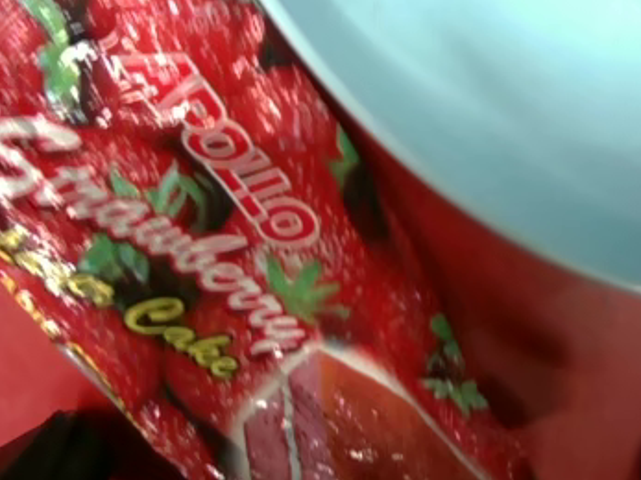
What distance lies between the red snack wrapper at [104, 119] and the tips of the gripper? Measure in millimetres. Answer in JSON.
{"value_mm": 62}
